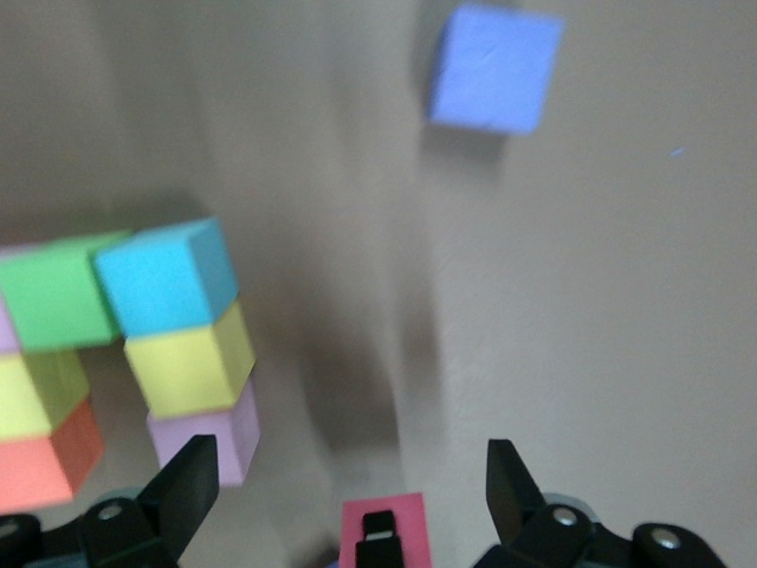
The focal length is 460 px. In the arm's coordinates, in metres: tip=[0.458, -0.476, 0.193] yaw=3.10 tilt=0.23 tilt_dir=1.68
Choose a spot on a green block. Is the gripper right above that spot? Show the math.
Green block: at (59, 308)
Going straight down, the gripper lands at: (359, 288)
Gap right in the image: about -0.192 m
Gap up in the image: about 0.010 m (measured parallel to the ground, though from here the point appears below the landing spot)
Image right, in the arm's axes = (cos(yaw), sin(yaw)) = (cos(3.10), sin(3.10)) = (-0.999, 0.042)
Image up, in the arm's axes = (-sin(yaw), cos(yaw)) = (-0.042, -0.999)
Move = gap right * image right + gap up * image up = -0.192 * (-0.999, 0.042) + 0.010 * (-0.042, -0.999) = (0.191, -0.018) m
Goal = tip + move = (0.458, -0.476) + (0.191, -0.018) = (0.649, -0.494) m
Distance to move = sqrt(0.191^2 + (-0.018)^2) = 0.192 m
Lined up (within 0.02 m)? 0.192 >= 0.02, so no
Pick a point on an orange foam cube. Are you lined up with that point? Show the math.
Orange foam cube: at (43, 470)
Going straight down, the gripper lands at: (359, 288)
Gap right in the image: about -0.234 m
Gap up in the image: about -0.116 m
Image right, in the arm's axes = (cos(yaw), sin(yaw)) = (cos(3.10), sin(3.10)) = (-0.999, 0.042)
Image up, in the arm's axes = (-sin(yaw), cos(yaw)) = (-0.042, -0.999)
Move = gap right * image right + gap up * image up = -0.234 * (-0.999, 0.042) + (-0.116) * (-0.042, -0.999) = (0.239, 0.106) m
Goal = tip + move = (0.458, -0.476) + (0.239, 0.106) = (0.697, -0.370) m
Distance to move = sqrt(0.239^2 + 0.106^2) = 0.261 m
Lined up (within 0.02 m)? 0.261 >= 0.02, so no
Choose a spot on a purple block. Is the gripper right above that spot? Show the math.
Purple block: at (234, 426)
Going straight down, the gripper lands at: (359, 288)
Gap right in the image: about -0.093 m
Gap up in the image: about -0.088 m
Image right, in the arm's axes = (cos(yaw), sin(yaw)) = (cos(3.10), sin(3.10)) = (-0.999, 0.042)
Image up, in the arm's axes = (-sin(yaw), cos(yaw)) = (-0.042, -0.999)
Move = gap right * image right + gap up * image up = -0.093 * (-0.999, 0.042) + (-0.088) * (-0.042, -0.999) = (0.097, 0.084) m
Goal = tip + move = (0.458, -0.476) + (0.097, 0.084) = (0.555, -0.392) m
Distance to move = sqrt(0.097^2 + 0.084^2) = 0.128 m
Lined up (within 0.02 m)? 0.128 >= 0.02, so no
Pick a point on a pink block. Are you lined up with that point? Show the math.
Pink block: at (408, 509)
Going straight down, the gripper lands at: (359, 288)
Gap right in the image: about 0.029 m
Gap up in the image: about -0.111 m
Image right, in the arm's axes = (cos(yaw), sin(yaw)) = (cos(3.10), sin(3.10)) = (-0.999, 0.042)
Image up, in the arm's axes = (-sin(yaw), cos(yaw)) = (-0.042, -0.999)
Move = gap right * image right + gap up * image up = 0.029 * (-0.999, 0.042) + (-0.111) * (-0.042, -0.999) = (-0.024, 0.112) m
Goal = tip + move = (0.458, -0.476) + (-0.024, 0.112) = (0.434, -0.364) m
Distance to move = sqrt((-0.024)^2 + 0.112^2) = 0.115 m
Lined up (within 0.02 m)? 0.115 >= 0.02, so no
